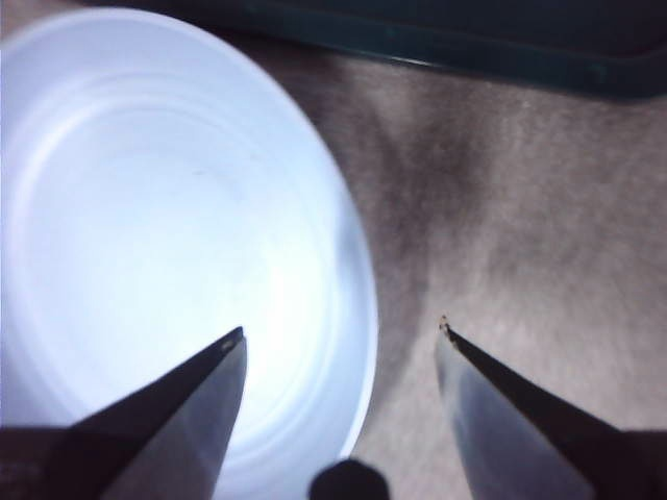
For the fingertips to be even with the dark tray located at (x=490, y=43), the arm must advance 4 centimetres.
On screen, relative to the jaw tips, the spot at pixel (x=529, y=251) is higher.
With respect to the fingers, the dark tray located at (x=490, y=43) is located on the right.
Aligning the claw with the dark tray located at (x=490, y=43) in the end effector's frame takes 4 centimetres to the right and 8 centimetres up.
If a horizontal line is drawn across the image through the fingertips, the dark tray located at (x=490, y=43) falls above it.
